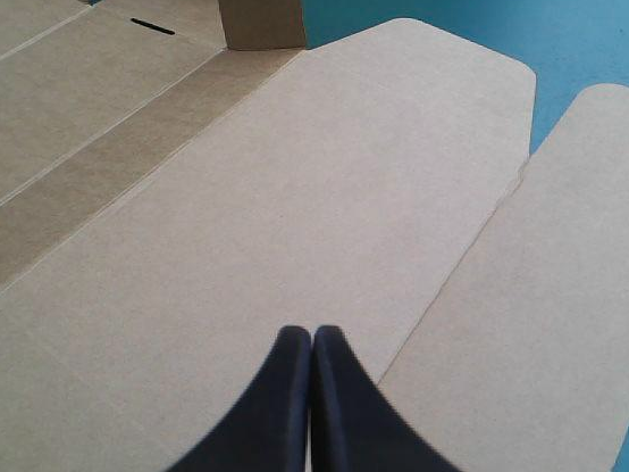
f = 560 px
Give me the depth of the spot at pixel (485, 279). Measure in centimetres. Looks like 31.0 centimetres.
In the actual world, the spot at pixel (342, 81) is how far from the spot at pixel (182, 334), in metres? Somewhere around 0.246 metres.
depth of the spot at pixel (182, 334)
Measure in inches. About 11.7 inches from the camera.
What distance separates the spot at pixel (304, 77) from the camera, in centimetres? Roughly 45.0 centimetres from the viewpoint.
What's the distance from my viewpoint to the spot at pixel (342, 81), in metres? Roughly 0.445 metres.
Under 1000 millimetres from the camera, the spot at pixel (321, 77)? yes
